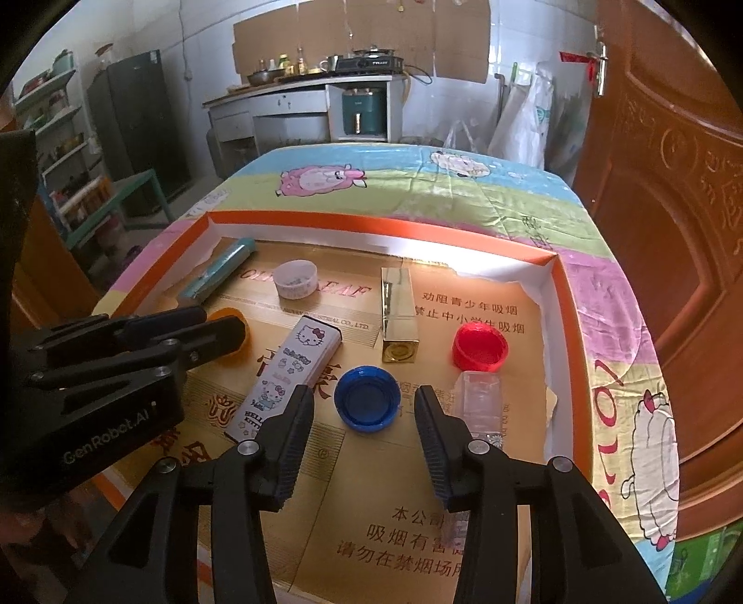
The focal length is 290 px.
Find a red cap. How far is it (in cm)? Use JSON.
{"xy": [479, 346], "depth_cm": 14.9}
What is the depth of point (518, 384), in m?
0.138
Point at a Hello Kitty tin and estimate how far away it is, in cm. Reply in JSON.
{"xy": [288, 377], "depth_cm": 13.5}
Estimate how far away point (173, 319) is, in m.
0.136
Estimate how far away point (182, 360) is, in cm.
9.7
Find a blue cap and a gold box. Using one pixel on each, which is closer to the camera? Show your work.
Blue cap: pixel (367, 400), depth ~ 12.9 cm
Gold box: pixel (398, 316), depth ~ 14.9 cm
Compare the depths: 12.9 < 14.9
Answer: blue cap
